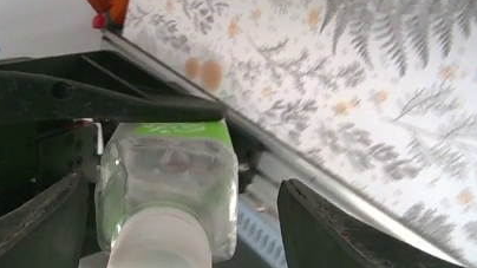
### Is there more horizontal room between the white cap at (159,260) and the left edge of the photo than between it and the right edge? Return JSON.
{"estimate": "no"}

### Calling sorted(objects, key=lambda o: o.y) on pixel coordinates with y pointing down, which is first, the bottle at (168,175) or the white cap at (159,260)? Return JSON.
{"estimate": "the bottle"}

